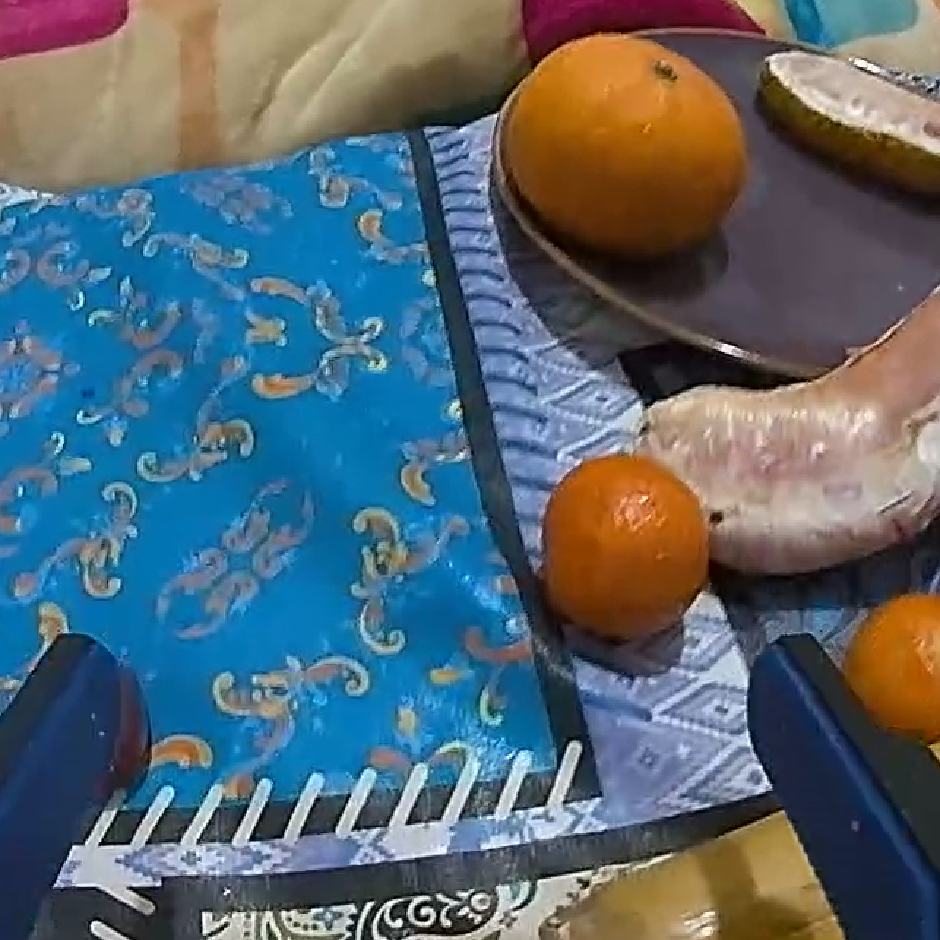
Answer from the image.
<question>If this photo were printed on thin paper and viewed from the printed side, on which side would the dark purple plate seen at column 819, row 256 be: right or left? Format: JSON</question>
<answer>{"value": "right"}</answer>
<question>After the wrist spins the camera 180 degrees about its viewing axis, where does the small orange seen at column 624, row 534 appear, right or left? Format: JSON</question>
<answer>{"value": "left"}</answer>
